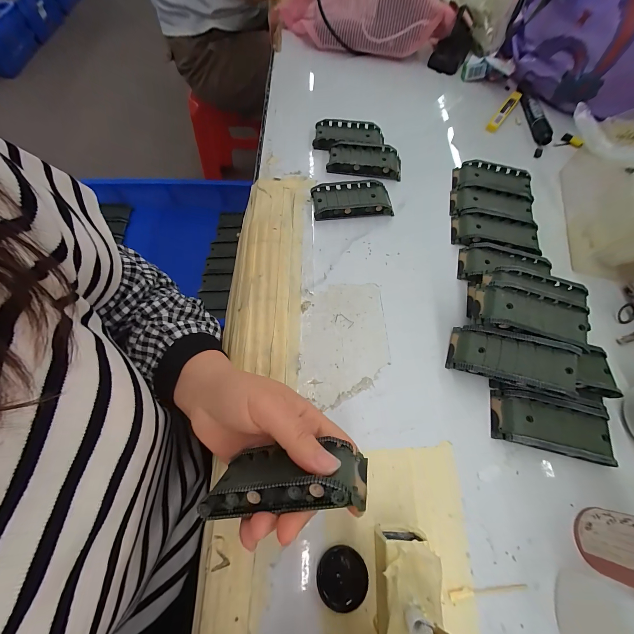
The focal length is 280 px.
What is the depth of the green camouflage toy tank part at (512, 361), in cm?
25.3
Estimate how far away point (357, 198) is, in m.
0.337
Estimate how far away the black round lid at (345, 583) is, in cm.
20.4
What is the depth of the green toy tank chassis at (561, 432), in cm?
24.6
